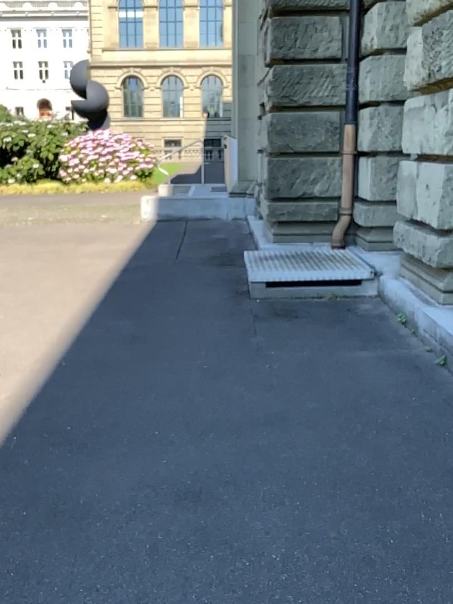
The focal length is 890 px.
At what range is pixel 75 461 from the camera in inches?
158

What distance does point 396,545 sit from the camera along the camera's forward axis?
320 cm

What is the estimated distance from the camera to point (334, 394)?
4.84 m

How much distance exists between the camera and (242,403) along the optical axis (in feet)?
15.6

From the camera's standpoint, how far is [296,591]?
290 centimetres

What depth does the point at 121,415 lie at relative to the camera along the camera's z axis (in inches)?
181

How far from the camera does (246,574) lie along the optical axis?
301 cm

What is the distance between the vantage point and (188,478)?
12.5 ft
